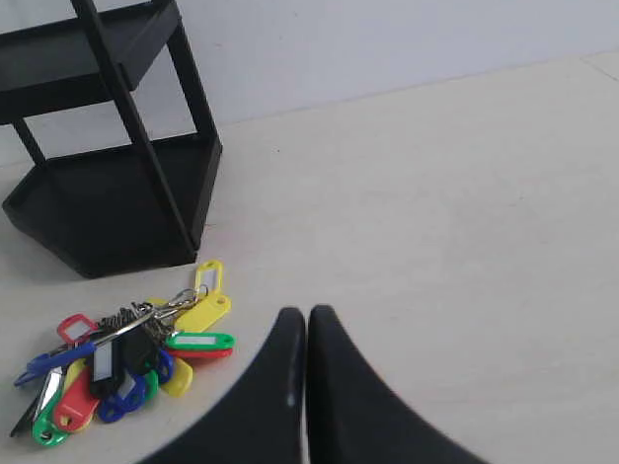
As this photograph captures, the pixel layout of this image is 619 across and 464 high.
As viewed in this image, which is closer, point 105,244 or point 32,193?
point 105,244

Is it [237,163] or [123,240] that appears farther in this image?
[237,163]

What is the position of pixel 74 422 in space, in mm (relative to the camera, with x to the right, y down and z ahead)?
(-149, 120, 316)

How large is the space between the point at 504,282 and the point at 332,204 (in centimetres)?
18.0

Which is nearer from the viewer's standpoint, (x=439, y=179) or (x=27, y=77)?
(x=27, y=77)

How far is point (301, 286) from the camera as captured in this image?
0.392 meters

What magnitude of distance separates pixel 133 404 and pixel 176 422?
0.102 feet

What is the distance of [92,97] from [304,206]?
21.5 centimetres

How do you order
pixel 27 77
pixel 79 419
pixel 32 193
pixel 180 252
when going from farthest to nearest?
pixel 32 193
pixel 180 252
pixel 27 77
pixel 79 419

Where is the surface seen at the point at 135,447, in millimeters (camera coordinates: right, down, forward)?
(-106, 132, 306)

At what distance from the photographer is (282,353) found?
3.63 inches

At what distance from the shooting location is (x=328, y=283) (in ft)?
1.279

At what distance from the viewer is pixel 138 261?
44.7cm

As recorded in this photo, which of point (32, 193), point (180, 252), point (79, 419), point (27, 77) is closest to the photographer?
point (79, 419)

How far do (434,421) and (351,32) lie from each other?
491 mm

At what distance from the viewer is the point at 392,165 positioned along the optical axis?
515mm

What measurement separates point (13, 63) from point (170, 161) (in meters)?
0.200

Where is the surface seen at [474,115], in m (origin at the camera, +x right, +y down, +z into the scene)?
(0.195, -0.138, 0.572)

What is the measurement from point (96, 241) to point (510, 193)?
0.390 m

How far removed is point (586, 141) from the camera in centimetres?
48.4

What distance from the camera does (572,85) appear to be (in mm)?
588

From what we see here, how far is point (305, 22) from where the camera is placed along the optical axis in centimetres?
60.5

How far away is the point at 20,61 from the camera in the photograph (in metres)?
0.412
